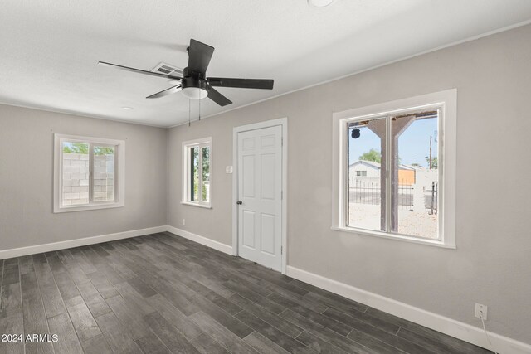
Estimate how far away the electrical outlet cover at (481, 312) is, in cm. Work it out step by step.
Opposite edges: (481, 304), (481, 320)
Physical span ≈ 13.3 cm
Apparent span = 320 - 304 = 16 px
Focal length ≈ 240 px
Distance from the camera = focal length × physical span / apparent span = 240 × 13.3 / 16 = 199.5 cm
